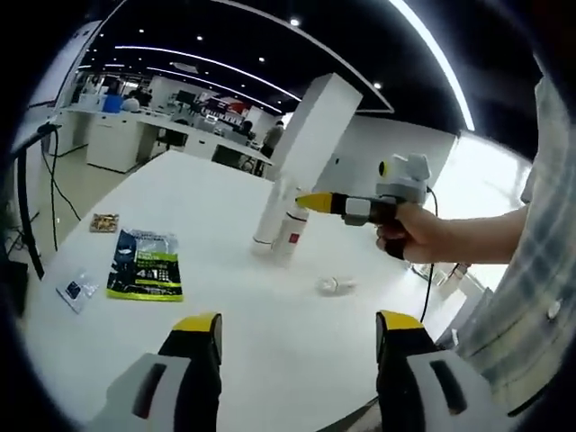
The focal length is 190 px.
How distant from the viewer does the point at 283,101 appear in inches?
187.31

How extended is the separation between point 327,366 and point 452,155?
2915 mm

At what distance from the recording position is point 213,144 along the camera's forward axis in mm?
1936

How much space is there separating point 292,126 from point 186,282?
303.6 cm

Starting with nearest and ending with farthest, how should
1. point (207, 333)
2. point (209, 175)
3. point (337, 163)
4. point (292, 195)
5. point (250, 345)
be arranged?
point (207, 333)
point (250, 345)
point (292, 195)
point (209, 175)
point (337, 163)

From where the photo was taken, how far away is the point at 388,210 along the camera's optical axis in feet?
0.729

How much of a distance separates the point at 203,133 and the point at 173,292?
9.513 ft

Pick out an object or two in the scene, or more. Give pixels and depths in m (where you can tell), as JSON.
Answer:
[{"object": "red label", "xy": [293, 238], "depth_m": 0.373}, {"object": "white table", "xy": [208, 193], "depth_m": 0.560}, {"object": "small square coaster", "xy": [104, 222]}, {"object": "clear sachet", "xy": [76, 290]}, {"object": "tall white tube", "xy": [270, 214], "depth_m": 0.369}]

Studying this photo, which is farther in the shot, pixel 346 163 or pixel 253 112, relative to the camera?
pixel 253 112

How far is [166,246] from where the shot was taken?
277 mm

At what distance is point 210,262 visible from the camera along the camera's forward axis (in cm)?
30.7

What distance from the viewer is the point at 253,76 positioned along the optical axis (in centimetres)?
346.1

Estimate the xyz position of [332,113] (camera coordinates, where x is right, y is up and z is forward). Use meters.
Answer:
(0.556, 1.766, 2.525)

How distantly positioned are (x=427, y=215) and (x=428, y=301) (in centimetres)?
63.5

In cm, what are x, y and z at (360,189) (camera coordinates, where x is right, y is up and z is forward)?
(107.5, 65.0, 303.3)

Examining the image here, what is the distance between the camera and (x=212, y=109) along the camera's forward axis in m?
3.764

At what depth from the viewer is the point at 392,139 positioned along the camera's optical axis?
8.697 ft

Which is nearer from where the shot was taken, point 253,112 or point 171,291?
point 171,291
